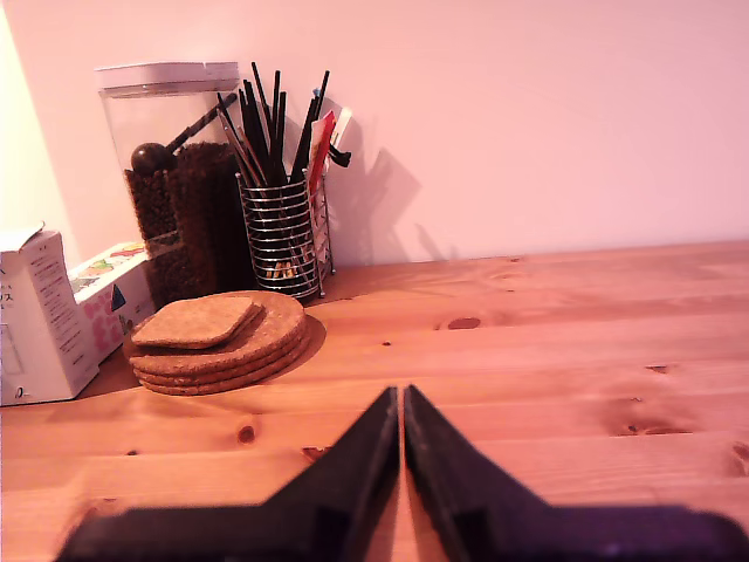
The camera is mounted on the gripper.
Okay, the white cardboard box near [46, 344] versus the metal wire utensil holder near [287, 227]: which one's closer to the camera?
white cardboard box

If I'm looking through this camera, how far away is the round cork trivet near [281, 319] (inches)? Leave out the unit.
19.5

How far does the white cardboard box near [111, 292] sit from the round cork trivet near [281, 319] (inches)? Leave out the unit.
7.0

